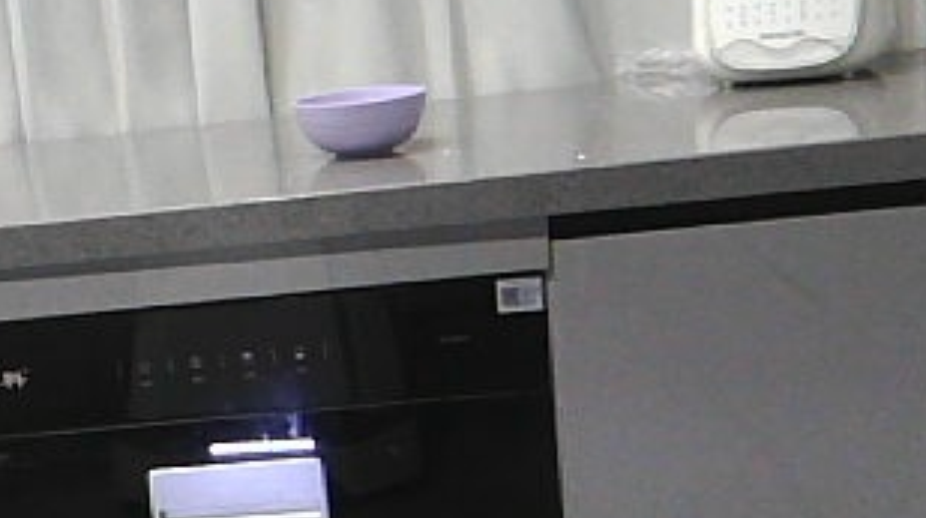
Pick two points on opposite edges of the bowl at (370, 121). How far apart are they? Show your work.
Actual size ~ 11.2 cm
Edges: (301, 121), (418, 121)
Apparent size = 418 - 301 = 117 px
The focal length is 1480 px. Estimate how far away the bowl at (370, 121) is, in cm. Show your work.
Distance = focal length * actual size / apparent size = 1480 * 11.2 / 117 = 141.7 cm
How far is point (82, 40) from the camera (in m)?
1.914
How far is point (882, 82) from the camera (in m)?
1.535
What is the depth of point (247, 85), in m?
1.892
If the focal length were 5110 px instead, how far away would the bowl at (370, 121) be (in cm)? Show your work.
Distance = focal length * actual size / apparent size = 5110 * 11.2 / 117 = 489.2 cm
